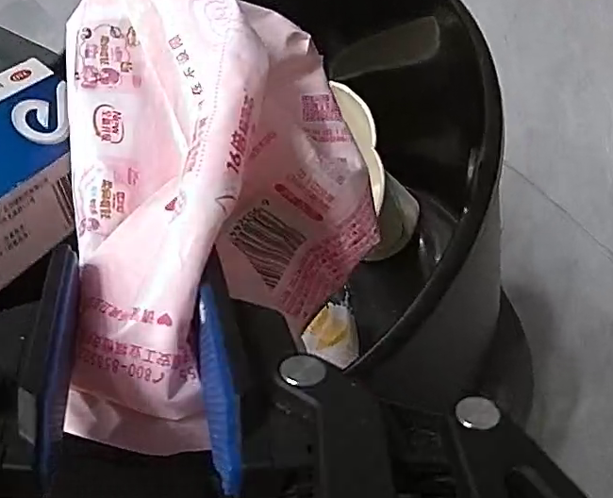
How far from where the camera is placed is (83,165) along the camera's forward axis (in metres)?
0.130

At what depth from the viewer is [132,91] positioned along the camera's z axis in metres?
0.136

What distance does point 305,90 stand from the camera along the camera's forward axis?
144 millimetres

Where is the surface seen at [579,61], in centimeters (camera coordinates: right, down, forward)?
(35.5, -20.4, 64.8)

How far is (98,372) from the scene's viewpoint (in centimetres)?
10.6

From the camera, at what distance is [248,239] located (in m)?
0.141

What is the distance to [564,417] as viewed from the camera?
495 millimetres

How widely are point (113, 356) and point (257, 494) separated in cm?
4.4

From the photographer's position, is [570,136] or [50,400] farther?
[570,136]

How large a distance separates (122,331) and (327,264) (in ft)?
0.217

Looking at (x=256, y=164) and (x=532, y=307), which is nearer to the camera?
(x=256, y=164)

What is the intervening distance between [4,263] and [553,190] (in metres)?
0.575

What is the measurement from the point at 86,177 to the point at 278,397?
76mm

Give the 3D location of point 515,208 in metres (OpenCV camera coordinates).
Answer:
(0.229, -0.032, 0.606)

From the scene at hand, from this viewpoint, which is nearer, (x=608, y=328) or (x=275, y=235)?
(x=275, y=235)

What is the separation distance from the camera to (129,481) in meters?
0.256

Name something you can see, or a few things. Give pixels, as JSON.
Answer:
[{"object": "pale cup", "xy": [374, 153]}, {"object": "crumpled pink plastic wrapper", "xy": [186, 153]}]

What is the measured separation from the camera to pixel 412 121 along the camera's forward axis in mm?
281
